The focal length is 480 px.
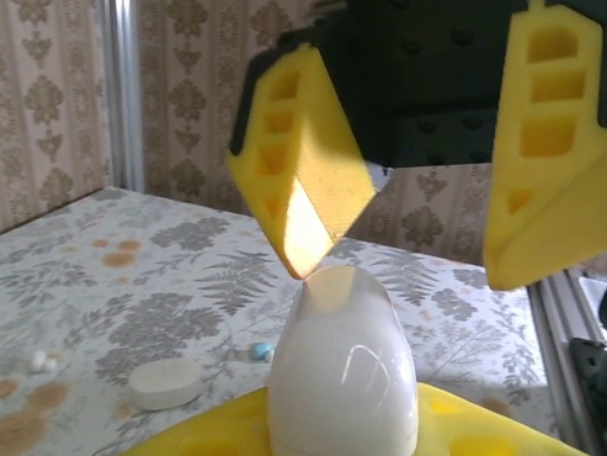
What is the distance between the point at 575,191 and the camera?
0.089m

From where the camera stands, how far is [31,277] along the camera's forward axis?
0.580m

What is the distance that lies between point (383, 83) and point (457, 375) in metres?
0.397

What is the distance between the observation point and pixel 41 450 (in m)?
0.369

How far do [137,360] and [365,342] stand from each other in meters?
0.446

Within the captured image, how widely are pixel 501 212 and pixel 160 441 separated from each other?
2.86 inches

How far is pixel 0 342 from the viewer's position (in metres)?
0.475

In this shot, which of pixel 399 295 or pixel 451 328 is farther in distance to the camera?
pixel 399 295

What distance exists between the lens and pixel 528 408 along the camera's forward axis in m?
0.444

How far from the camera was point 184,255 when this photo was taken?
2.175 ft

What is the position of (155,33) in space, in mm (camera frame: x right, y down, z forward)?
(-239, -315, 799)

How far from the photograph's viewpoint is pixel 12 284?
0.567 meters

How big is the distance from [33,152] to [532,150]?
0.762m

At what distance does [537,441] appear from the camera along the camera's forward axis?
0.213 ft

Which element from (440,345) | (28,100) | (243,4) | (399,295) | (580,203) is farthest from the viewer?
(243,4)

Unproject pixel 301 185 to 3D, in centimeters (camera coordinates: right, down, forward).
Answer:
(0.0, -1.1, 12.6)

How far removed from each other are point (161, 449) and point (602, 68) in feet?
0.348

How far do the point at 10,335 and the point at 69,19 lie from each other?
48.3cm

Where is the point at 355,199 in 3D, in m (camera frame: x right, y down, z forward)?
(0.017, -0.009, 0.155)

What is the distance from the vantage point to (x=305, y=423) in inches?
2.37

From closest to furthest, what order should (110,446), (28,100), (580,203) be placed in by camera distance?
(580,203) < (110,446) < (28,100)

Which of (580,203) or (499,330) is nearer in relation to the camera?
(580,203)
